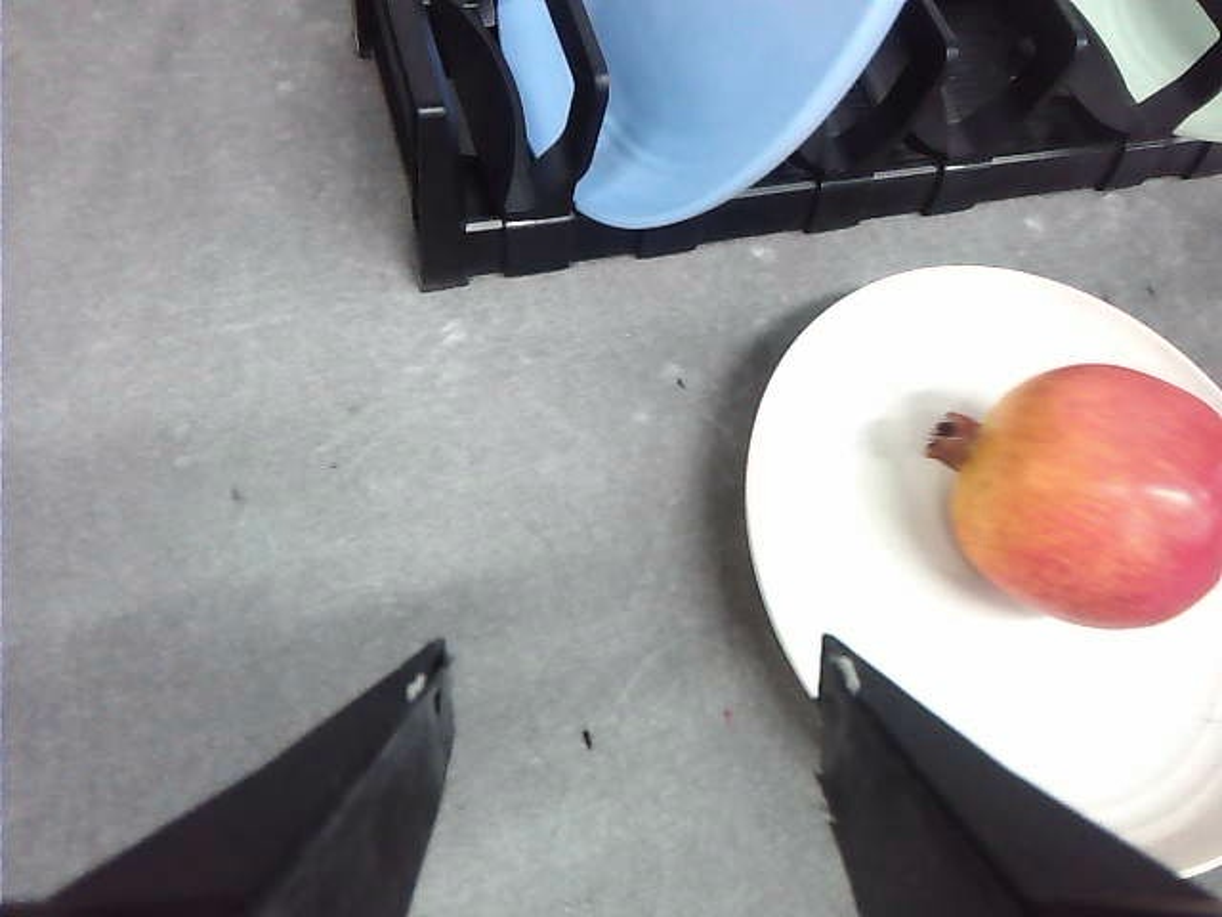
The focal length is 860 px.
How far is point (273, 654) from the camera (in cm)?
24.4
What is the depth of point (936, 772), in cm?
8.9
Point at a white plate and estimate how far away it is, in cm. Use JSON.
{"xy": [1104, 717], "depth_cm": 28.3}
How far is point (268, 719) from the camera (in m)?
0.24
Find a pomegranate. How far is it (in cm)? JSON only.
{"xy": [1089, 486], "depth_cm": 23.1}
